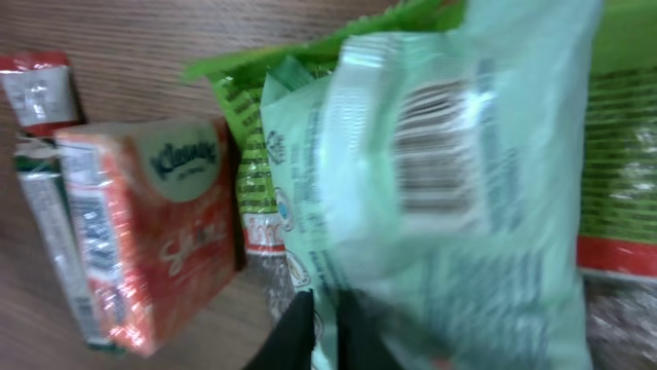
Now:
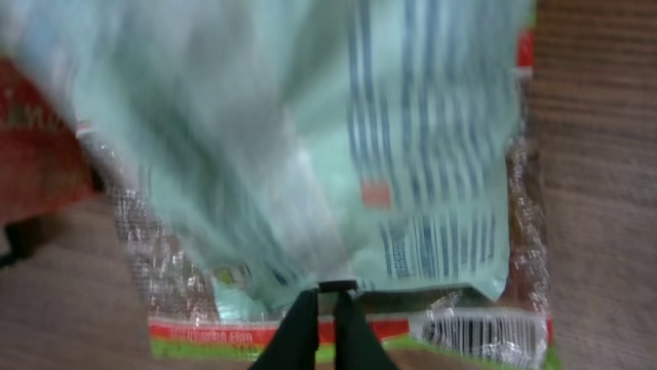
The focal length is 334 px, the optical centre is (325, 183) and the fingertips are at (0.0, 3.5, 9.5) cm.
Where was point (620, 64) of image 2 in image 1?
out of view
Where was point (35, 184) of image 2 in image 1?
[208, 285]
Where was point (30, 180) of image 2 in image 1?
[205, 283]
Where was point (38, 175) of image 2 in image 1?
[210, 277]
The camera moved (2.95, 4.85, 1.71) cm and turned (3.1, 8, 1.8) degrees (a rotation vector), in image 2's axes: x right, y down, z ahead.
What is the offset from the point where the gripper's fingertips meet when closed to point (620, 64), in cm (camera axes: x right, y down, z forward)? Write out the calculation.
In image 1: out of view, so can't triangulate
Depth ≈ 8.9 cm
Right of the camera = (x - centre x) * depth / focal length = (620 - 325) * 8.9 / 334 = 7.9 cm
Down from the camera = (y - centre y) * depth / focal length = (64 - 183) * 8.9 / 334 = -3.2 cm
From the fingertips = (right, down, depth) - fingertips = (7.9, -3.2, 8.9) - (0.0, 3.5, 9.5) = (7.9, -6.7, -0.6) cm
Would the fingertips close on that exact spot? no
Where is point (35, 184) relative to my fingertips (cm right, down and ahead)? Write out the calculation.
In image 1: (208, 285)
Lens distortion: small
Without the rotation = (208, 285) rotated by (-3.1, -8, -1.8) degrees = (154, 317)
Shift in y = 317 - 184 = 133 px
Pixels from centre = 317 - 183 = 134 px
Depth = (focal length * move down - pixels from centre * move ahead) / shift = (334 * 4.85 - 134 * 1.71) / 133 = (1619.9 - 229.14) / 133 = 1390.76 / 133 = 10.5 cm
Right of the camera = (x - centre x) * depth / focal length = (35 - 325) * 10.5 / 334 = -9.1 cm
Down from the camera = (y - centre y) * depth / focal length = (184 - 183) * 10.5 / 334 = 0.0 cm
From the fingertips = (right, down, depth) - fingertips = (-9.1, 0.0, 10.5) - (0.0, 3.5, 9.5) = (-9.1, -3.5, 1.0) cm
Would the fingertips close on that exact spot? no
